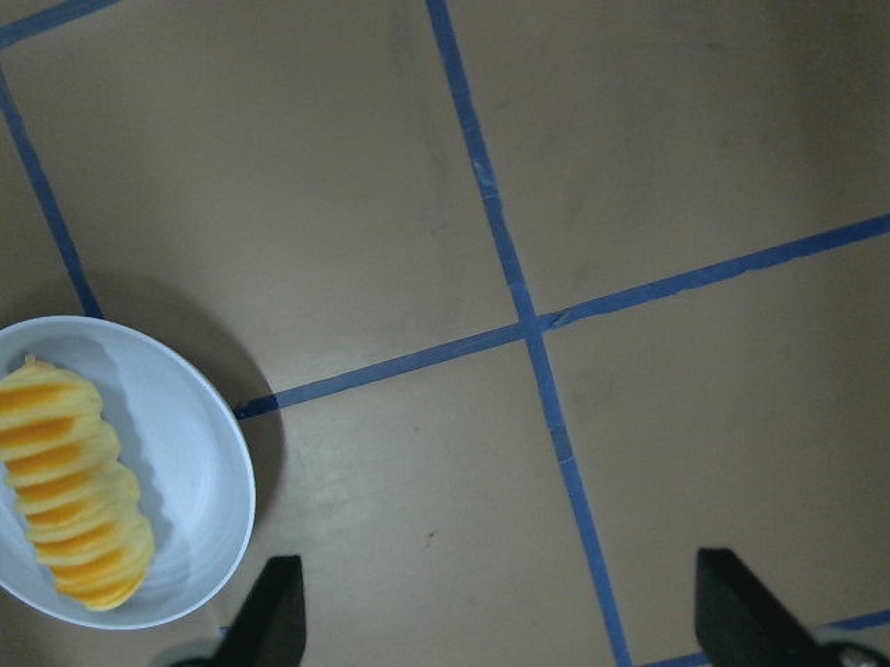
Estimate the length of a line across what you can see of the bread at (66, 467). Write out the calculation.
Real size ≈ 15.5 cm
Edges: (26, 360), (118, 604)
Size in pixels = √((118 - 26)² + (604 - 360)²) = 261 px
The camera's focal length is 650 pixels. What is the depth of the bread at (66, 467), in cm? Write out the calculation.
Depth = focal length × real size / size in pixels = 650 × 15.5 / 261 = 38.6 cm
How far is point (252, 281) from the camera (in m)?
0.375
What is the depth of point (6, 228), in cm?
37.8
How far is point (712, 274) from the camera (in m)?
0.358
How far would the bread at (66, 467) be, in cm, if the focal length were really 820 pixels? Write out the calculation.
Depth = focal length × real size / size in pixels = 820 × 15.5 / 261 = 48.7 cm
